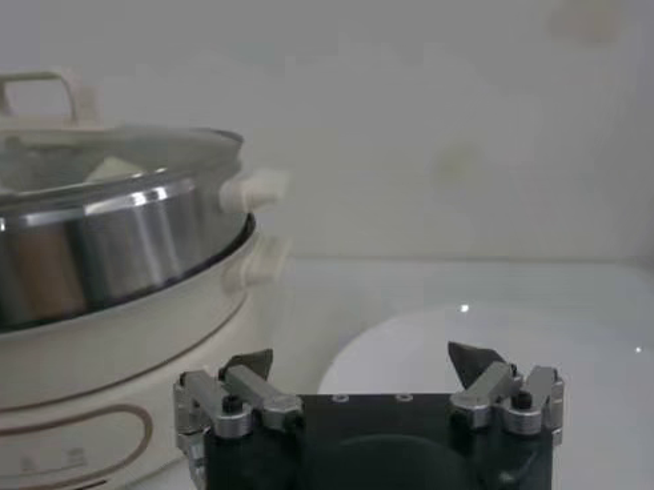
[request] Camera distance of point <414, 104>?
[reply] around 58.2 centimetres
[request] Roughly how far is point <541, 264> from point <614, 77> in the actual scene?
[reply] around 25.6 centimetres
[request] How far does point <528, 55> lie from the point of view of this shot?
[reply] around 54.3 centimetres
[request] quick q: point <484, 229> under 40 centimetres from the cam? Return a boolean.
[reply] false
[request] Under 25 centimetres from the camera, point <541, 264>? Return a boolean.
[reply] false
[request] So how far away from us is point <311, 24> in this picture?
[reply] around 56.4 centimetres
